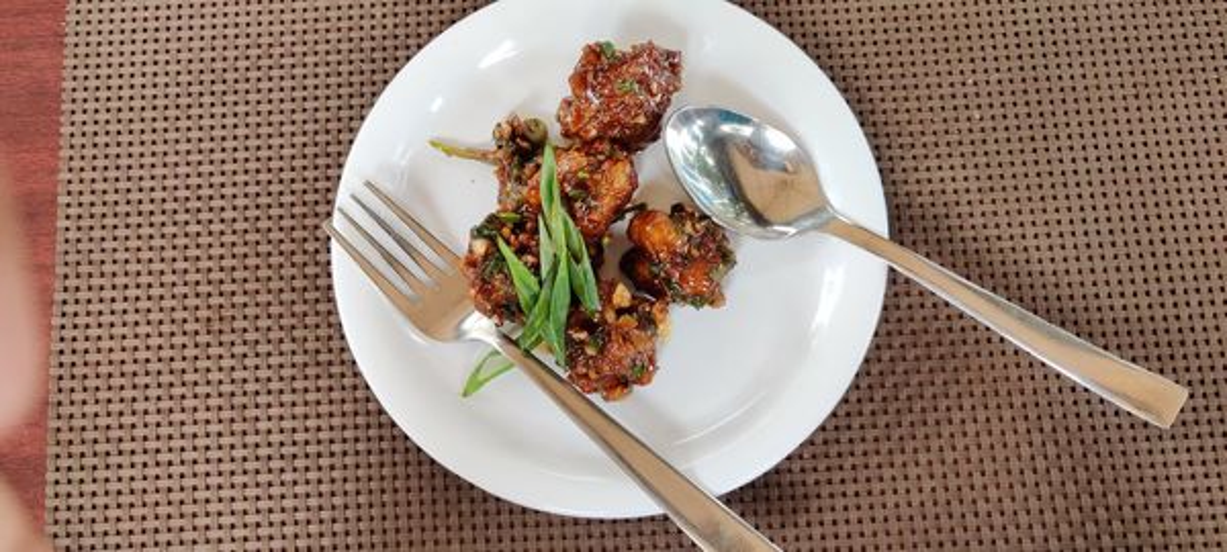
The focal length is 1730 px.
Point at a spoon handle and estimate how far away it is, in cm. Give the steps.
Location: (1031, 334)
Edge pixels: (827, 223), (1178, 411)
Apparent size = sqrt((1178 - 827)^2 + (411 - 223)^2) = 398 px
Physical size ≈ 12.7 cm
Depth = focal length * physical size / apparent size = 1730 * 12.7 / 398 = 55.2 cm
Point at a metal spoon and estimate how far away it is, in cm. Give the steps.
Location: (796, 201)
Edge pixels: (665, 131), (1176, 409)
Apparent size = sqrt((1176 - 665)^2 + (409 - 131)^2) = 582 px
Physical size ≈ 19.8 cm
Depth = focal length * physical size / apparent size = 1730 * 19.8 / 582 = 58.9 cm
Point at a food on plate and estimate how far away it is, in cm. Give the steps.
Location: (575, 227)
Edge pixels: (575, 383), (604, 43)
Apparent size = sqrt((604 - 575)^2 + (383 - 43)^2) = 341 px
Physical size ≈ 11.1 cm
Depth = focal length * physical size / apparent size = 1730 * 11.1 / 341 = 56.3 cm
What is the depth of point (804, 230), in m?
0.586
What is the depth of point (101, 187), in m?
0.615
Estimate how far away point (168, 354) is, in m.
0.607
